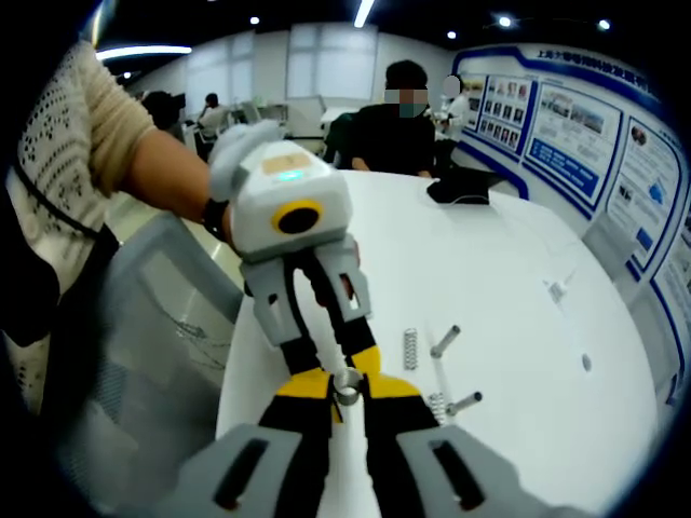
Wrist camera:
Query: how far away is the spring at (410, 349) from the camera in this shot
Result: 24.9 cm.
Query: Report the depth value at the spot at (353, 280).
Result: 15.8 cm.
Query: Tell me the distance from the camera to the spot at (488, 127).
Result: 243.7 cm.
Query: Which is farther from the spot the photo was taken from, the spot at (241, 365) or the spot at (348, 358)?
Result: The spot at (241, 365).
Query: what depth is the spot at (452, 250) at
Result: 40.8 cm.
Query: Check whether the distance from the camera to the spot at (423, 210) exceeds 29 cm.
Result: Yes.
